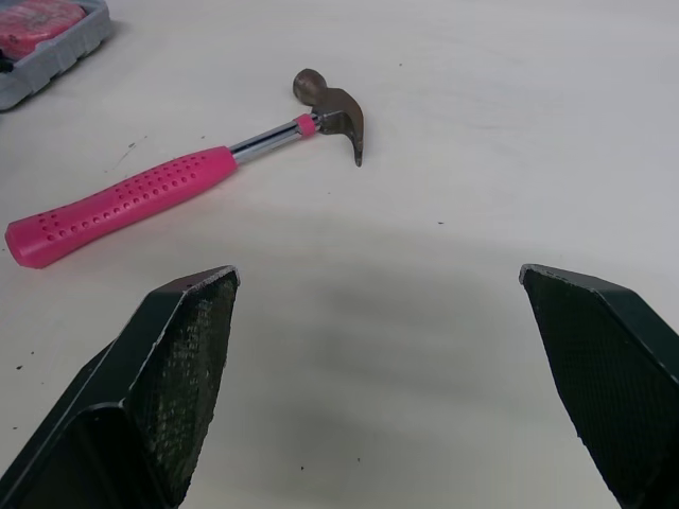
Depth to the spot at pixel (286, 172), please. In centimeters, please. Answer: It's about 21.0 cm away.
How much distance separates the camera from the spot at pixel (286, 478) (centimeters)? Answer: Maybe 11.0 cm.
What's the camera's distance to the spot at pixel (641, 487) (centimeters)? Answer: About 6.2 cm from the camera.
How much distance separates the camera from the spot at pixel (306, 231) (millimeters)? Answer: 185 mm.
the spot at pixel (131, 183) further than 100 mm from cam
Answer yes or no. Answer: yes
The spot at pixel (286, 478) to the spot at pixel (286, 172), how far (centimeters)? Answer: I'd say 14.3 cm.
